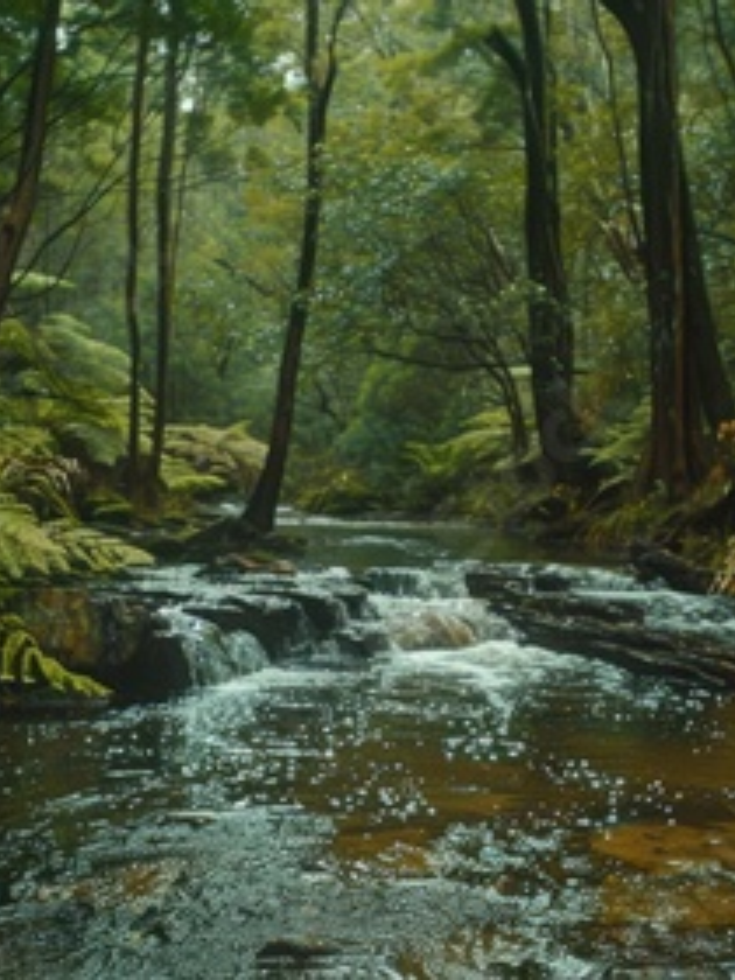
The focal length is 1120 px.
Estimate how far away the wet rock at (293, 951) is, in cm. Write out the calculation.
Opposite edges: (256, 953), (340, 952)
Actual span ~ 19.3 cm
Apparent span = sqrt((340 - 256)**2 + (953 - 952)**2) = 84 px
Distance = focal length * actual span / apparent span = 1120 * 19.3 / 84 = 257.3 cm
